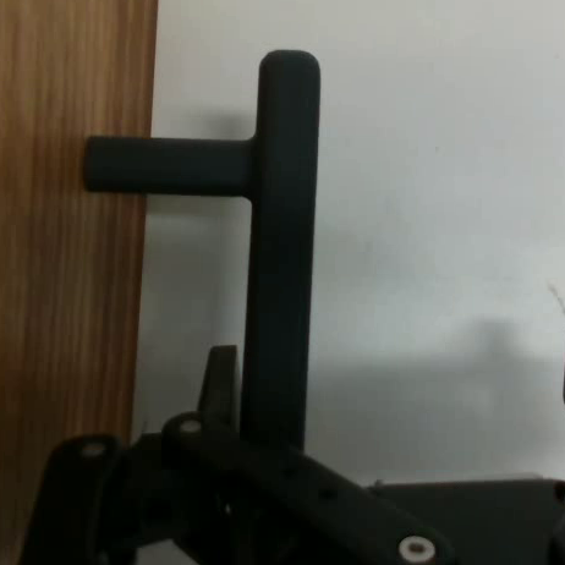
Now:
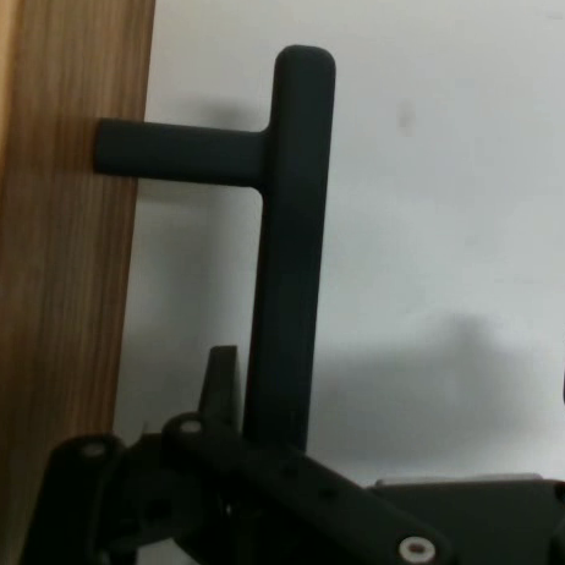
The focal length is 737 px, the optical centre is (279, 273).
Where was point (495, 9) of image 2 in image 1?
out of view
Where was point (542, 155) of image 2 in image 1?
out of view
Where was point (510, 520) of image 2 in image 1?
on the gripper
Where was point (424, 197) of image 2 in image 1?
out of view
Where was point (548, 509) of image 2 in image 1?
on the gripper
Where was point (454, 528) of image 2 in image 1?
on the gripper
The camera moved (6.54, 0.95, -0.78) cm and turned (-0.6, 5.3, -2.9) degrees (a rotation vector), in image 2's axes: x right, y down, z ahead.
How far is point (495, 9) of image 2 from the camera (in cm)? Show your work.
In image 1: out of view, so can't triangulate
Depth by eye ≈ 23.8 cm
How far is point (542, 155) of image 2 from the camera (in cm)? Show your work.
In image 1: out of view, so can't triangulate
Depth by eye ≈ 23.3 cm
